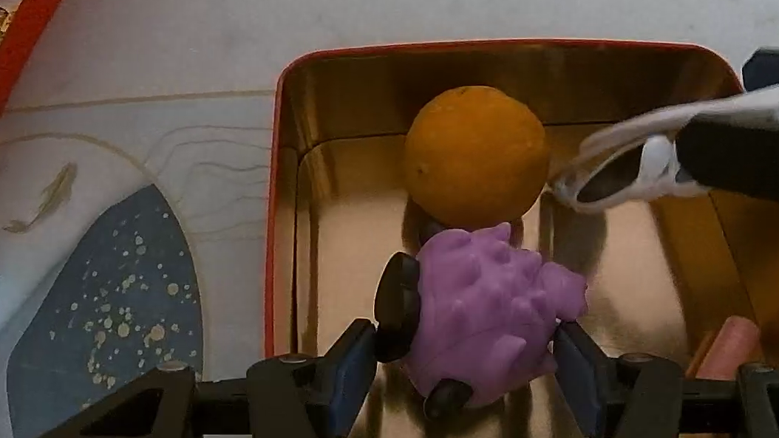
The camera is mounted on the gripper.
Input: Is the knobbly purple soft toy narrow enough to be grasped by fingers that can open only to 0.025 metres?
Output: No
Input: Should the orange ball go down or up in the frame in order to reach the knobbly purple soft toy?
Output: Down
